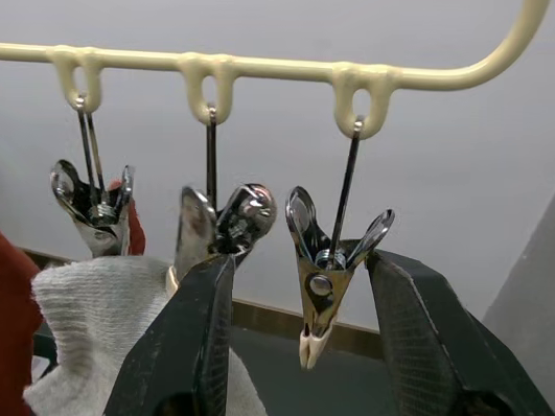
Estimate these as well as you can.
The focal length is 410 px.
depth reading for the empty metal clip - 14.6 centimeters.
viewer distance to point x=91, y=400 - 13.7 centimeters.
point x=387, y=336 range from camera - 9.3 centimeters.
